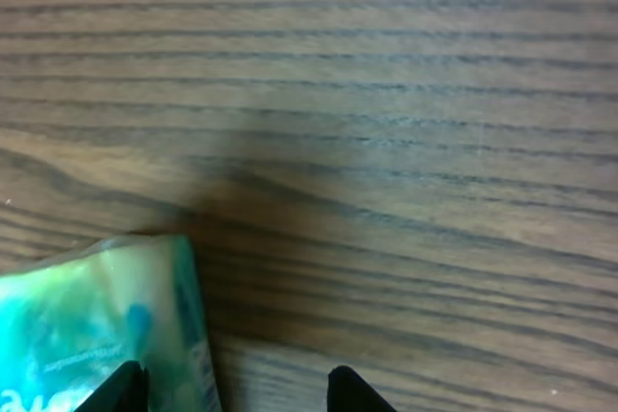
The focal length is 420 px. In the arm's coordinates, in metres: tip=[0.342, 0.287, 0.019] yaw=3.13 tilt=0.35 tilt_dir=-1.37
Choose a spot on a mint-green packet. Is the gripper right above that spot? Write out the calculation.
Mint-green packet: at (86, 312)
Going straight down, the gripper lands at: (257, 347)
Error right in the image ≈ -0.039 m
Error up in the image ≈ 0.016 m
Image right, in the arm's axes = (cos(yaw), sin(yaw)) = (cos(3.13), sin(3.13)) = (-1.000, 0.012)
Image up, in the arm's axes = (-sin(yaw), cos(yaw)) = (-0.012, -1.000)
Move = error right · image right + error up · image up = -0.039 · (-1.000, 0.012) + 0.016 · (-0.012, -1.000) = (0.039, -0.016) m
Goal = tip + move = (0.342, 0.287) + (0.039, -0.016) = (0.381, 0.271) m
Distance to move = √(0.039² + (-0.016)²) = 0.042 m
Lined up (within 0.02 m)? 0.042 ≥ 0.02, so no
